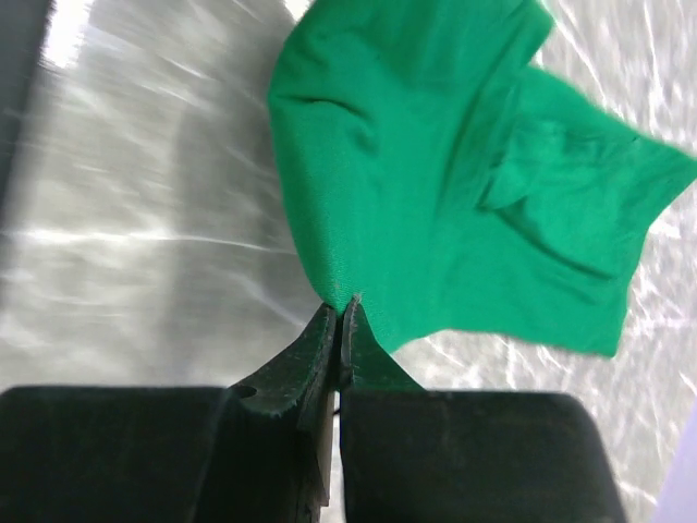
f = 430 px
With pixel (19, 335) set to zero depth, pixel (501, 386) sits at 16.2 centimeters.
With pixel (65, 378) set to zero depth, pixel (484, 312) sits at 11.3 centimeters.
With pixel (186, 17) set to zero depth, pixel (538, 193) sits at 10.4 centimeters.
As the crow flies, pixel (65, 378) to pixel (501, 386) is 31.3 centimeters.
The camera depth at pixel (247, 147) is 23.2 centimeters.
Measured point to point, pixel (186, 17) and pixel (538, 193) are 25.0 centimeters apart.
